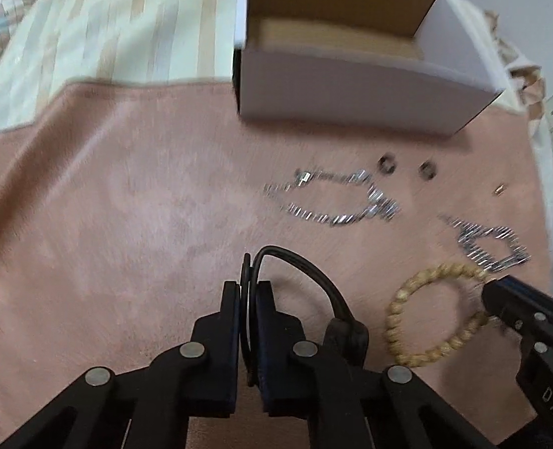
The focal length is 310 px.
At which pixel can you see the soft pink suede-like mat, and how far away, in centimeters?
(83, 221), 18.0 centimeters

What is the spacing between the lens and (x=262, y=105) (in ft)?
0.646

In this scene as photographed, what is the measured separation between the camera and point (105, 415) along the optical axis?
0.163ft

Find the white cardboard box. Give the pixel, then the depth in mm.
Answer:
(347, 96), 188 mm

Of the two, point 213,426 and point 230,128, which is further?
point 230,128

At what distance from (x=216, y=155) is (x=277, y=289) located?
0.325 feet

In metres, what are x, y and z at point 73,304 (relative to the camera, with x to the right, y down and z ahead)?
(-0.134, 0.056, 0.167)

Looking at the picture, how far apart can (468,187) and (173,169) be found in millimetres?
243

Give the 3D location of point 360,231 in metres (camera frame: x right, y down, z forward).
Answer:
(0.059, 0.005, 0.206)

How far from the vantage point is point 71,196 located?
7.14 inches

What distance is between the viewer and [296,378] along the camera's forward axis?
7.1cm

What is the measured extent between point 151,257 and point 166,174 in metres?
0.057

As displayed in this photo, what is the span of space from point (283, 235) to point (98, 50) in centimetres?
22.8

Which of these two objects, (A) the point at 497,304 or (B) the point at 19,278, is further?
(B) the point at 19,278

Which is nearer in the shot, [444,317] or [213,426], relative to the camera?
[213,426]

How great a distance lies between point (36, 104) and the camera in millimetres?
189

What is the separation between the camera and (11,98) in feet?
0.609

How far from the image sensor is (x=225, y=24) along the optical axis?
228mm

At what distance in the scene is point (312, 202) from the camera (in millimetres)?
206
